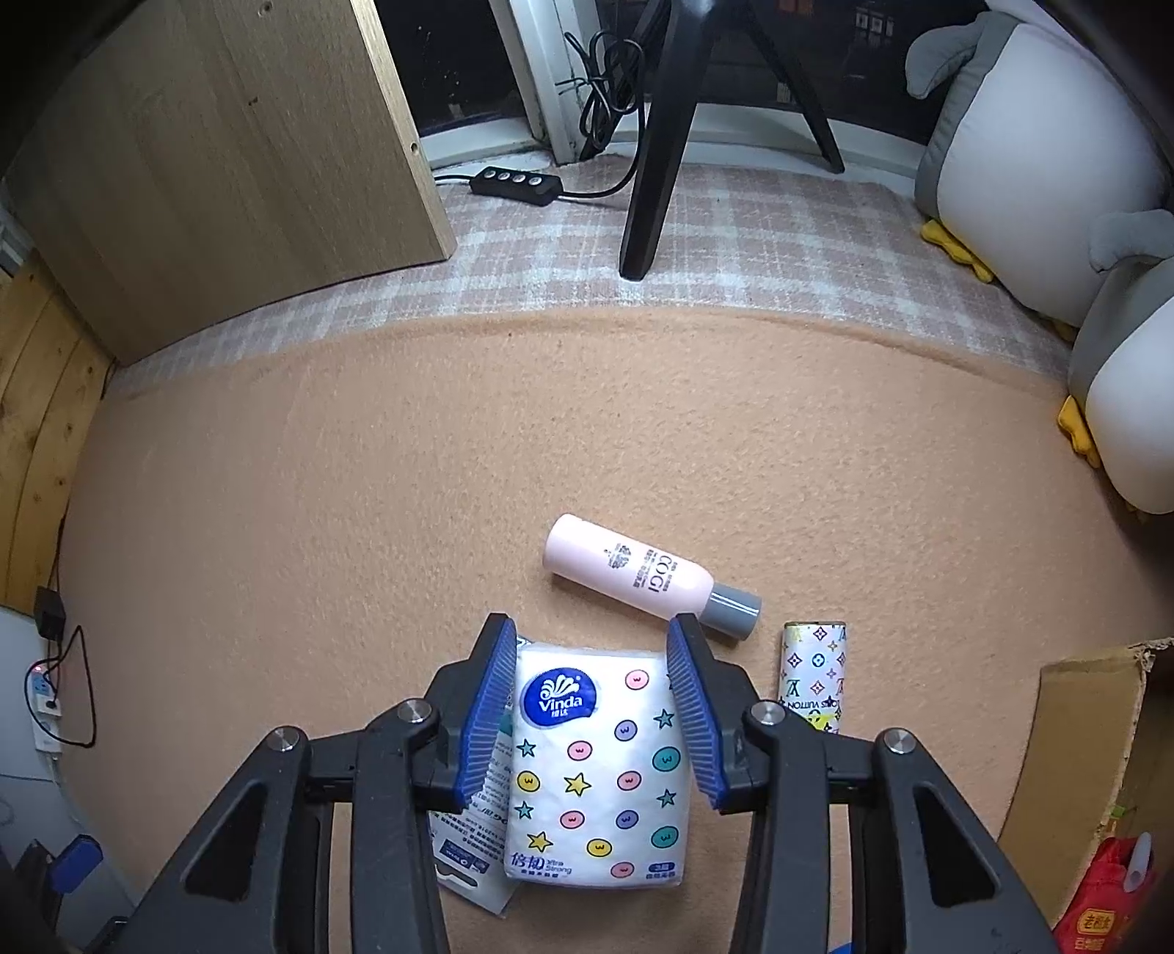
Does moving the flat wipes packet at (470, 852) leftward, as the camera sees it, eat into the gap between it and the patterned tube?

no

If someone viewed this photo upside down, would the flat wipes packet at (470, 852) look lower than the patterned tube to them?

no

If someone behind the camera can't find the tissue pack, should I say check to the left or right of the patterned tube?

left

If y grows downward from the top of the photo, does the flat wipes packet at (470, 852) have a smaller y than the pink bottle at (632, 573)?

no

